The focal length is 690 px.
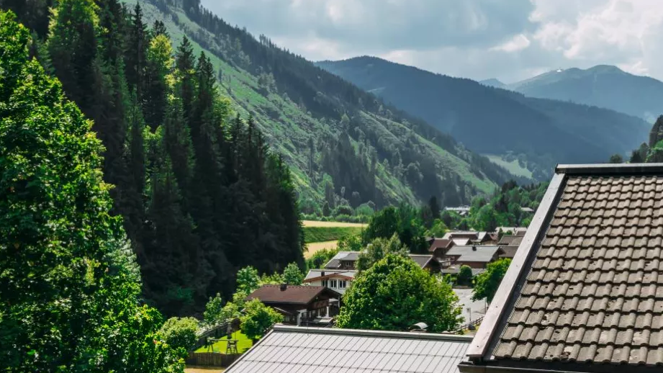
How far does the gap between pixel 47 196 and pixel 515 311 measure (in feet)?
31.7

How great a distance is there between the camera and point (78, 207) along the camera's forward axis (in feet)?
48.7

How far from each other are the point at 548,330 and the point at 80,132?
12621mm

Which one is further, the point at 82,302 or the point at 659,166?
the point at 82,302

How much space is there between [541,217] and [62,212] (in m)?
9.50

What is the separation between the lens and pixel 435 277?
66.1 m

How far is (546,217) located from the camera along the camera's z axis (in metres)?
9.82

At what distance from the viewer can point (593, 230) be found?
924cm

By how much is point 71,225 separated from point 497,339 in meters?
10.1

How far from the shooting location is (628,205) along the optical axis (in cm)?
983

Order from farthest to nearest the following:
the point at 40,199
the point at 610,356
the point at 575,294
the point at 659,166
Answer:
the point at 40,199, the point at 659,166, the point at 575,294, the point at 610,356

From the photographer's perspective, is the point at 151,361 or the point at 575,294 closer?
the point at 575,294

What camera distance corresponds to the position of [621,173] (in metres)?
10.9

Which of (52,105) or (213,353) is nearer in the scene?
(52,105)

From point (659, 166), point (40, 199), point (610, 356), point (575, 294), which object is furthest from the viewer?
point (40, 199)

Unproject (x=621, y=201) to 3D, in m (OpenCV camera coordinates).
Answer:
(4.25, 0.23, 9.99)

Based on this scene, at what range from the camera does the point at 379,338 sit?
4165cm

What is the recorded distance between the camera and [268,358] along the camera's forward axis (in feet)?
131

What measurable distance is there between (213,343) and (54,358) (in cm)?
6516

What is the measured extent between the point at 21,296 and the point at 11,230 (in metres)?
1.37

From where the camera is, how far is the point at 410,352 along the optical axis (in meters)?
39.3

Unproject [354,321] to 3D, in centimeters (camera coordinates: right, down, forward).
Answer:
(197, 1153, 5786)

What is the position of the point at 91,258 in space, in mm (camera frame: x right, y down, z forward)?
(-5225, 1588, 14922)
